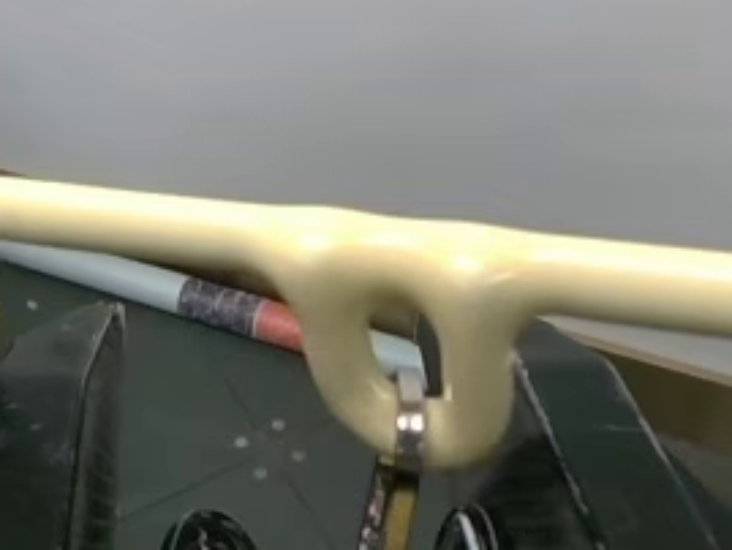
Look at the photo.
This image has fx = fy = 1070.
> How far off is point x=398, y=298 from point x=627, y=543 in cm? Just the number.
2.1
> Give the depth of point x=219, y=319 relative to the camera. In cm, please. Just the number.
111.9
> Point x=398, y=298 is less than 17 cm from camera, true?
Yes.
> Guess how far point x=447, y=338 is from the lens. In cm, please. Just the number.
7.6
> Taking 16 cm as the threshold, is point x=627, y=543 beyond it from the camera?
No.
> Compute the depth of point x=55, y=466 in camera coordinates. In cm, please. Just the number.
6.9
